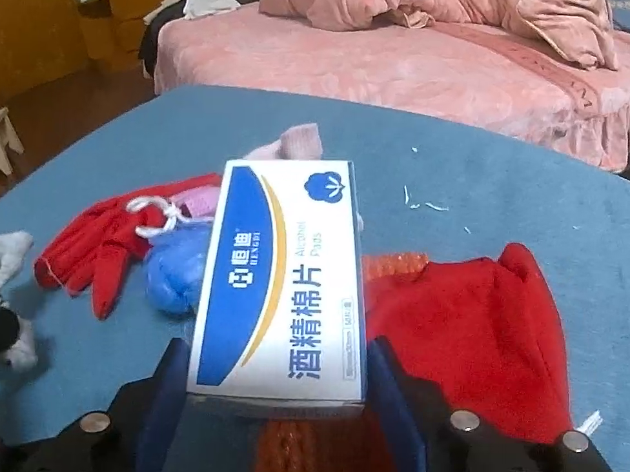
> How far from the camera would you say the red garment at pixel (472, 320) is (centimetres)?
It's roughly 12.2 centimetres from the lens.
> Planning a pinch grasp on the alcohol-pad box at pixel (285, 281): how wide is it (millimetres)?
Something like 52 millimetres.
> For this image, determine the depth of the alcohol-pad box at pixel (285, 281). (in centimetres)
About 12.7 centimetres from the camera.
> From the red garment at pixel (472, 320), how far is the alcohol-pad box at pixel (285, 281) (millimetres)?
Just about 66 millimetres.
